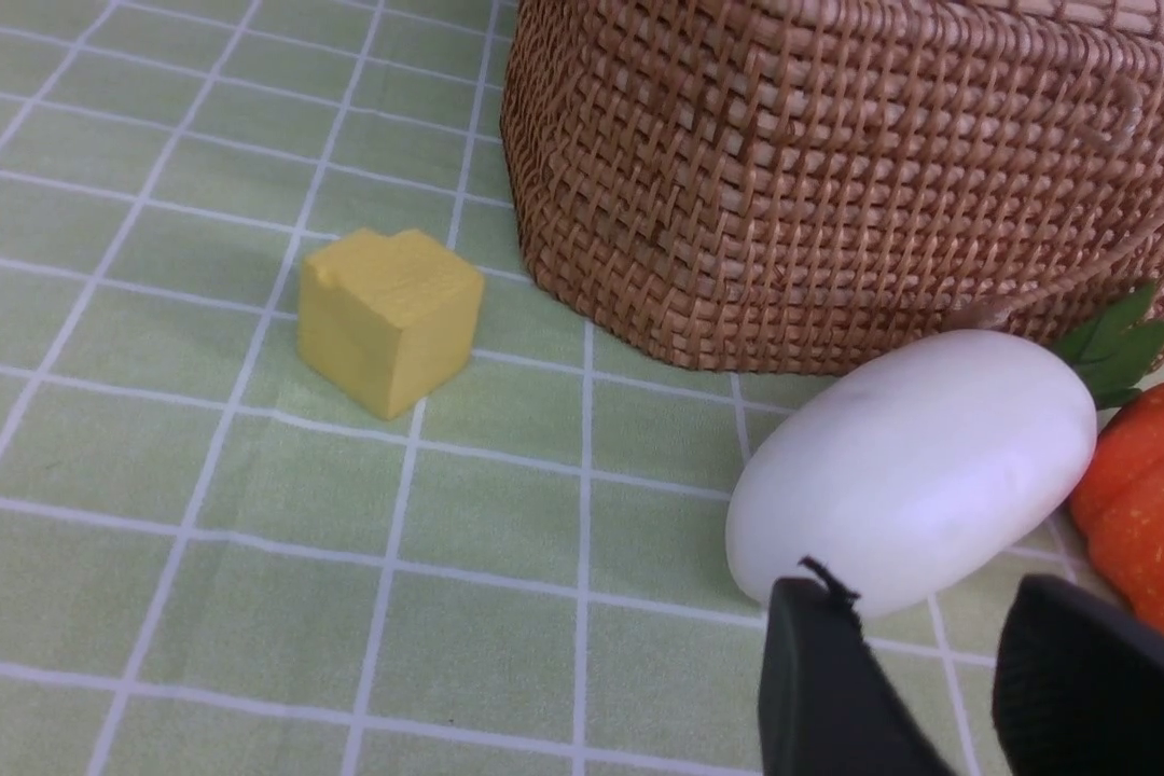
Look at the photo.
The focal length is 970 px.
Query: If the photo were mistakenly rotated 180 degrees and then flipped left-to-right, which side of centre would the yellow cube at column 388, row 287 be on, right or left?
Result: left
Query: Scanning the image from left to right, is the radish passed before the yellow cube at column 388, row 287?
Result: no
